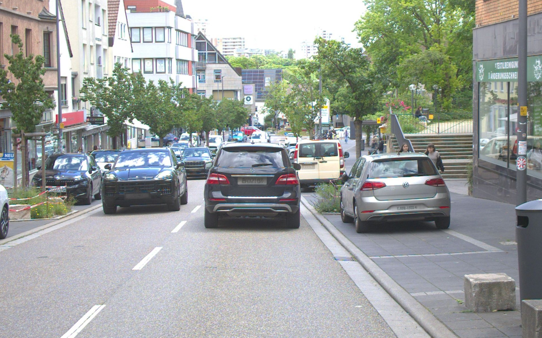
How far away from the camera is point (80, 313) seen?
31.2 feet

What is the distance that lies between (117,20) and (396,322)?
6422 cm

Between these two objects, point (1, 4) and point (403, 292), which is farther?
point (1, 4)

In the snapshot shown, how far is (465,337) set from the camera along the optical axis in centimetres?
817

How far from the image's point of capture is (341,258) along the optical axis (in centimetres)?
1477

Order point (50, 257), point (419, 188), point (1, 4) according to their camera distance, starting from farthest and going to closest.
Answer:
point (1, 4), point (419, 188), point (50, 257)

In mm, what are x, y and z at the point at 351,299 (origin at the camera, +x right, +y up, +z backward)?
(865, -1404, -10570)

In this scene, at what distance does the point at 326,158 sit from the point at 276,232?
15.2m

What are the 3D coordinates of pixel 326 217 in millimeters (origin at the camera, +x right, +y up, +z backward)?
(1342, -1172, -23858)

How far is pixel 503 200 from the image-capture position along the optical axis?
991 inches

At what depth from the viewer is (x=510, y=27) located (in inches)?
953

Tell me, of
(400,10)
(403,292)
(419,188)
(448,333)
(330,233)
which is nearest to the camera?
(448,333)

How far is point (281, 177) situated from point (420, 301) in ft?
28.0

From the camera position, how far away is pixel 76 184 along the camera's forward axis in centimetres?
2880

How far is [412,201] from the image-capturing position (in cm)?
1753

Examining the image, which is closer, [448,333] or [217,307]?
[448,333]

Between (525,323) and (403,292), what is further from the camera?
(403,292)

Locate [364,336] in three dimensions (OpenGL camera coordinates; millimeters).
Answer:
(811, -1440, -8456)

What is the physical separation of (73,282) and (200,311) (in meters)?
2.97

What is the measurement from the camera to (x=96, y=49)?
6216 cm

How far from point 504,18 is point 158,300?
17.1 meters

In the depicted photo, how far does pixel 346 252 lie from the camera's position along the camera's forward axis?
51.5ft

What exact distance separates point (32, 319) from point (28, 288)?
2447 millimetres
